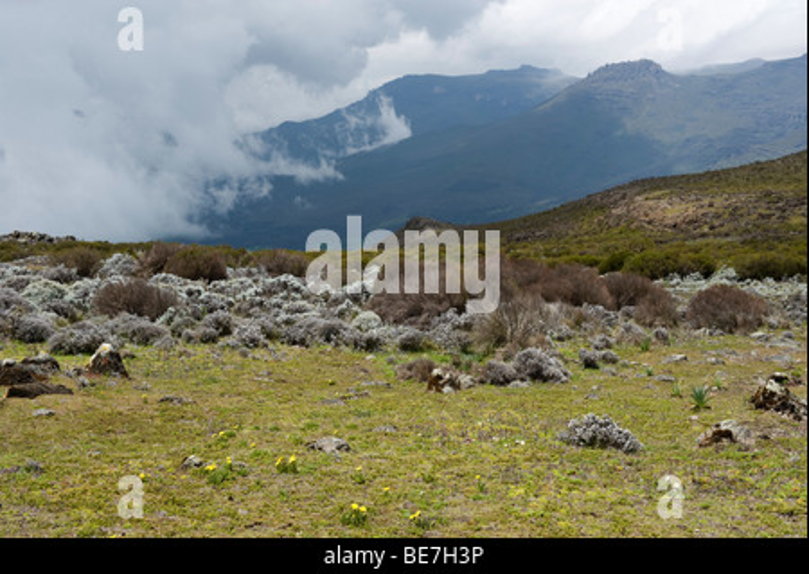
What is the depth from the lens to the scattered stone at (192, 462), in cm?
613.1
